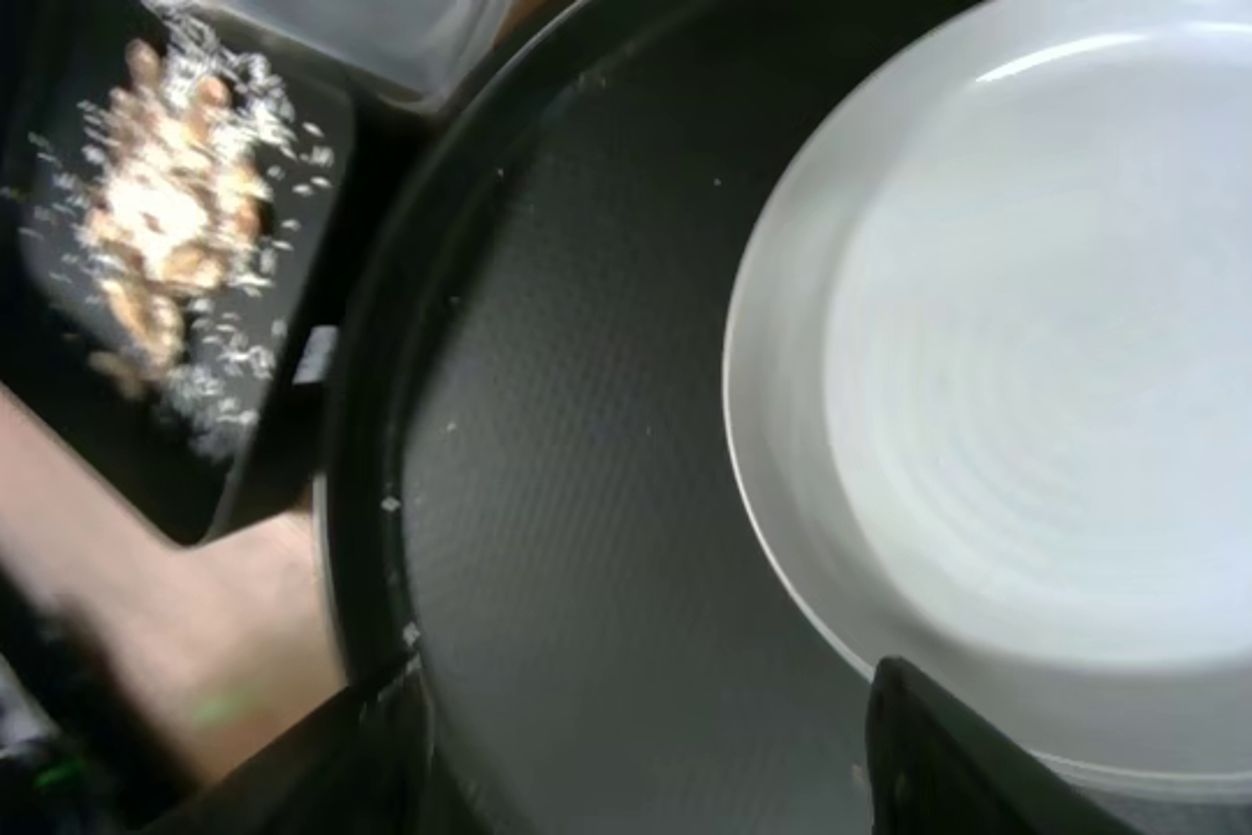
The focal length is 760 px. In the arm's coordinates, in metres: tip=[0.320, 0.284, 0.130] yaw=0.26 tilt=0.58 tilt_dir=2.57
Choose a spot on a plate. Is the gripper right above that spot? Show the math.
Plate: pixel (1056, 335)
Going straight down, the gripper lands at: (820, 536)
Offset right in the image ≈ 0.058 m
Offset up in the image ≈ 0.055 m
Image right, in the arm's axes = (cos(yaw), sin(yaw)) = (cos(0.26), sin(0.26)) = (0.966, 0.257)
Image up, in the arm's axes = (-sin(yaw), cos(yaw)) = (-0.257, 0.966)
Move = offset right * image right + offset up * image up = 0.058 * (0.966, 0.257) + 0.055 * (-0.257, 0.966) = (0.042, 0.068) m
Goal = tip + move = (0.320, 0.284) + (0.042, 0.068) = (0.362, 0.352) m
Distance to move = sqrt(0.042^2 + 0.068^2) = 0.080 m
Lined up (within 0.02 m)? 0.080 >= 0.02, so no
